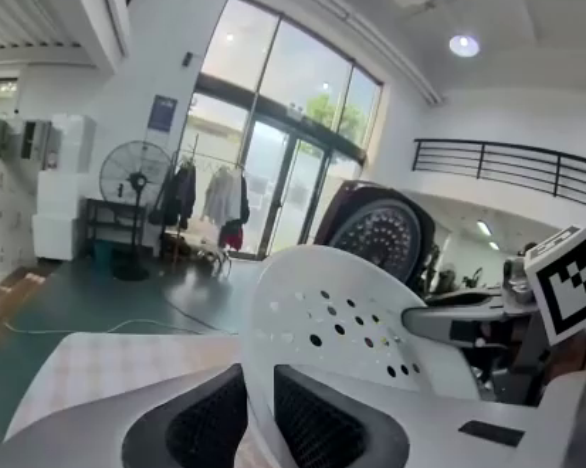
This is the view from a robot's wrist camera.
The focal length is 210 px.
Question: Which object, the spot at pixel (417, 145) or the spot at pixel (247, 63), has more distance to the camera?
[A] the spot at pixel (417, 145)
[B] the spot at pixel (247, 63)
Answer: [A] the spot at pixel (417, 145)

Question: Which object, the spot at pixel (119, 148) or the spot at pixel (378, 291), has more distance to the camera?
[A] the spot at pixel (119, 148)
[B] the spot at pixel (378, 291)
Answer: [A] the spot at pixel (119, 148)

Question: Which object, the spot at pixel (417, 190) or the spot at pixel (388, 231), has more distance to the camera?
[A] the spot at pixel (388, 231)
[B] the spot at pixel (417, 190)
Answer: [B] the spot at pixel (417, 190)

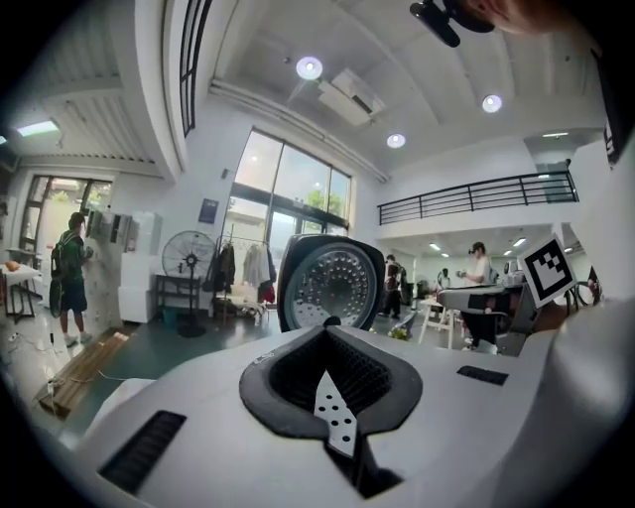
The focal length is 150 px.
Question: Which object, the spot at pixel (323, 190) or the lid seen at (329, 286), has more distance to the camera?
[A] the spot at pixel (323, 190)
[B] the lid seen at (329, 286)
Answer: [A] the spot at pixel (323, 190)

Question: Which object, the spot at pixel (353, 184) or the spot at pixel (249, 241), has more distance to the camera?
[A] the spot at pixel (353, 184)
[B] the spot at pixel (249, 241)
Answer: [A] the spot at pixel (353, 184)

Question: Which object, the spot at pixel (386, 242) or the spot at pixel (234, 262), has more distance to the camera?
[A] the spot at pixel (234, 262)
[B] the spot at pixel (386, 242)
Answer: [B] the spot at pixel (386, 242)

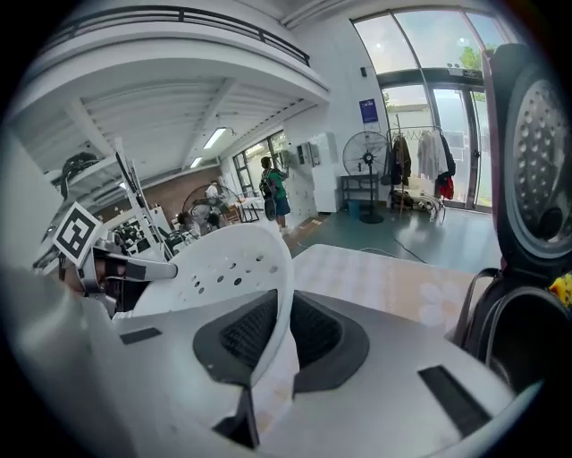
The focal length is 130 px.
Question: Which object, the spot at pixel (389, 199) or the spot at pixel (203, 137), has more distance to the camera?
[A] the spot at pixel (203, 137)
[B] the spot at pixel (389, 199)
Answer: [A] the spot at pixel (203, 137)

Question: Which object, the spot at pixel (379, 200) or the spot at pixel (267, 121), has more distance to the camera?
[A] the spot at pixel (267, 121)
[B] the spot at pixel (379, 200)
Answer: [A] the spot at pixel (267, 121)

Question: Which object, the spot at pixel (367, 242) or the spot at pixel (290, 149), has more distance to the camera?
[A] the spot at pixel (290, 149)
[B] the spot at pixel (367, 242)
Answer: [A] the spot at pixel (290, 149)

